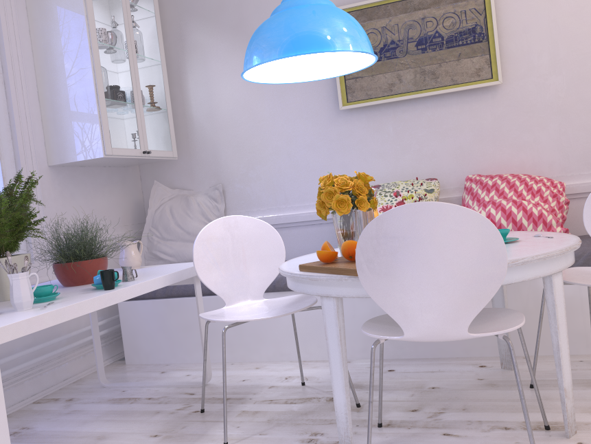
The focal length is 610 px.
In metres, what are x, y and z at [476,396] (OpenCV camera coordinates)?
(0.74, 0.71, 2.49)

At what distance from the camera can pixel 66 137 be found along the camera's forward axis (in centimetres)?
345

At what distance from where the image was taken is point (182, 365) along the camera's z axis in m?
3.50

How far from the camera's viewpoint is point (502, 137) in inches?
142

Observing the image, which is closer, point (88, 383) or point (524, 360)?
point (524, 360)

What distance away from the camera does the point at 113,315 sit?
395 centimetres

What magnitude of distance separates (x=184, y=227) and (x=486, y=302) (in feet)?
8.77

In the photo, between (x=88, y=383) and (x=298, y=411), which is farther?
(x=88, y=383)

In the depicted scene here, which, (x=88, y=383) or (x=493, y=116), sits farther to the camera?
(x=493, y=116)

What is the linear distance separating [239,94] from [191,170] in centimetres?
63

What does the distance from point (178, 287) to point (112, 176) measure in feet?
3.39

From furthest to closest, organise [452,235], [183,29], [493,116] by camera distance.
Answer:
[183,29] > [493,116] > [452,235]

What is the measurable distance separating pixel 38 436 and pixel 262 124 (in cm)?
232

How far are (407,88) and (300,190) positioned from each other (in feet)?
3.07

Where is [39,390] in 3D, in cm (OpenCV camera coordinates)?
(-136, 89, 322)

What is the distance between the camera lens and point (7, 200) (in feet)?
7.60

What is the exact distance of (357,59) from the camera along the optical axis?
2.66 m

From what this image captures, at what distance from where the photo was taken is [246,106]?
4.10 metres

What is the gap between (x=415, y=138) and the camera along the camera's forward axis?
3.76 m

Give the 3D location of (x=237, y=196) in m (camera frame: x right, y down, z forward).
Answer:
(-0.40, -0.18, 4.17)

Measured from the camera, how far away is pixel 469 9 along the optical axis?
11.6 ft

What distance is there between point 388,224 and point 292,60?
1269mm

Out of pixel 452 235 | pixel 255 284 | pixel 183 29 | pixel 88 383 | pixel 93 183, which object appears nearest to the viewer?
pixel 452 235
